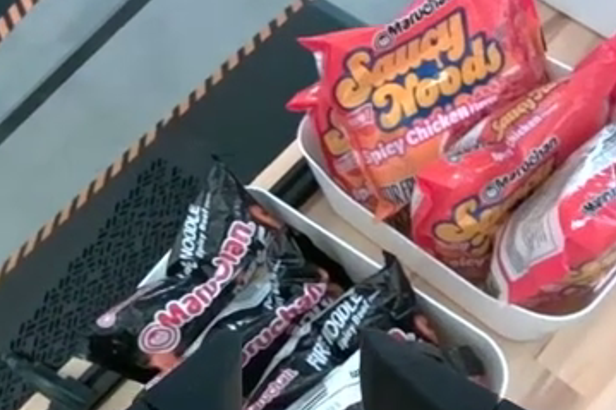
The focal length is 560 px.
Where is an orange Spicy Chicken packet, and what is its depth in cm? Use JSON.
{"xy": [416, 74], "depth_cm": 30.1}
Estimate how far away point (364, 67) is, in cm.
29.5
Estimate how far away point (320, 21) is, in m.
1.532
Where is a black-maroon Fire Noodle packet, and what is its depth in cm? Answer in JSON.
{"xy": [144, 333], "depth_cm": 31.4}
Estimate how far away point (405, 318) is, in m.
0.287
